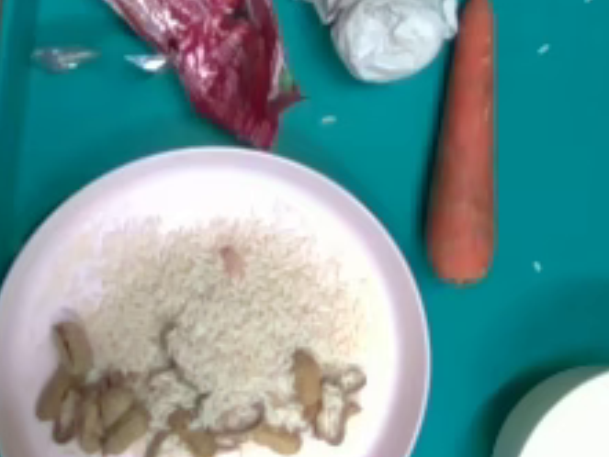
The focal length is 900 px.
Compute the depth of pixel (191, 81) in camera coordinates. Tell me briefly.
Roughly 36.7 centimeters from the viewpoint.
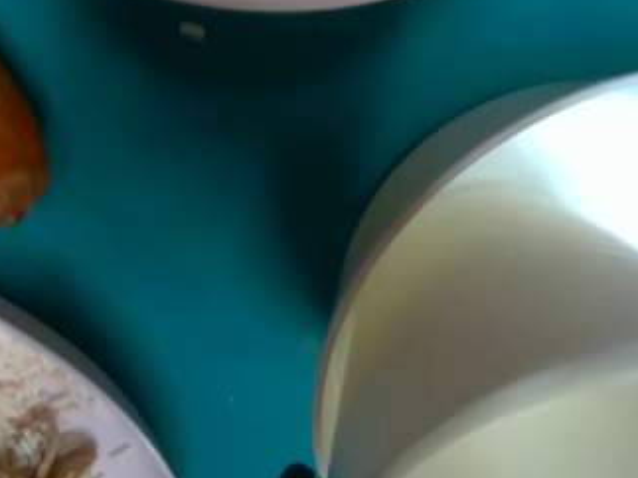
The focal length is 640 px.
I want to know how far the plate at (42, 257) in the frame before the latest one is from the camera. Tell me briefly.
Approximately 36.1 centimeters.
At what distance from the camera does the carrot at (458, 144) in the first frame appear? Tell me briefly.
Maybe 39.0 centimeters.
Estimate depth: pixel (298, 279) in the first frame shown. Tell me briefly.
Roughly 38.9 centimeters.
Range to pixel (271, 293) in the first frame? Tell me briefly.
About 38.6 centimeters.
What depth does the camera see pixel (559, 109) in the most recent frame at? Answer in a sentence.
It's about 13.2 centimeters away.
